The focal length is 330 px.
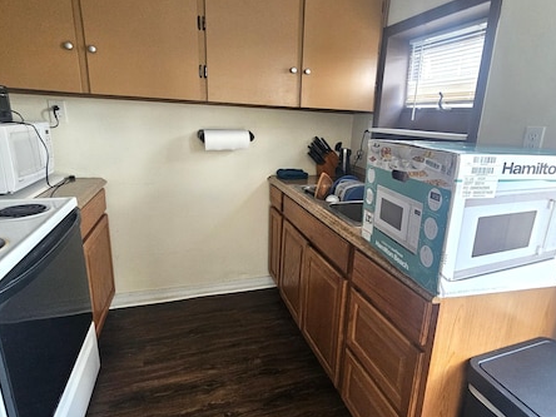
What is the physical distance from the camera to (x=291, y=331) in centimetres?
212

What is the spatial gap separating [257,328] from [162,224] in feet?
3.15

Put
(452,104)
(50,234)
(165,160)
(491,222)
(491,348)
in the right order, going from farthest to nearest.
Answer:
(165,160) → (452,104) → (50,234) → (491,348) → (491,222)

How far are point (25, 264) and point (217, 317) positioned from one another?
142cm

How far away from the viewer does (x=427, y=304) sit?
91 centimetres

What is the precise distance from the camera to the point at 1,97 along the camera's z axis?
5.04 ft

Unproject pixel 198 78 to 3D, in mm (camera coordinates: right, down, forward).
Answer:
(-432, -728, 1919)

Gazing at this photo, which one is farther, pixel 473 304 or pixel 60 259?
pixel 60 259

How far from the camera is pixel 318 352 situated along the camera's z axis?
5.66 feet

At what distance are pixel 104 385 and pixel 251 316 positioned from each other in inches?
34.7

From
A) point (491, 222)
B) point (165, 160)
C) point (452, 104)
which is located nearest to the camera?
point (491, 222)

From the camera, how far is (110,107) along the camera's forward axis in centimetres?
213

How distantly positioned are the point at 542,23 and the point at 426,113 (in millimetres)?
817

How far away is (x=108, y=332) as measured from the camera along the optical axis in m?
2.13

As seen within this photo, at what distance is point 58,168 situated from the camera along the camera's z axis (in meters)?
2.15

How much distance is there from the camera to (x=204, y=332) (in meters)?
2.12

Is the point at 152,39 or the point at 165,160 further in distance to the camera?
the point at 165,160

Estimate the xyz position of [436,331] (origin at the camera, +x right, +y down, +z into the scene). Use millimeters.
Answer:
(455, 350, 910)

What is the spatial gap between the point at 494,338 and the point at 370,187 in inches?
24.6

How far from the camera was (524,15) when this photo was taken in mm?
1225

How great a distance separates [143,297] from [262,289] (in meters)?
0.84

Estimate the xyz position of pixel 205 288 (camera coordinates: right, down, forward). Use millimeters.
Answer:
(-522, 602, 2565)
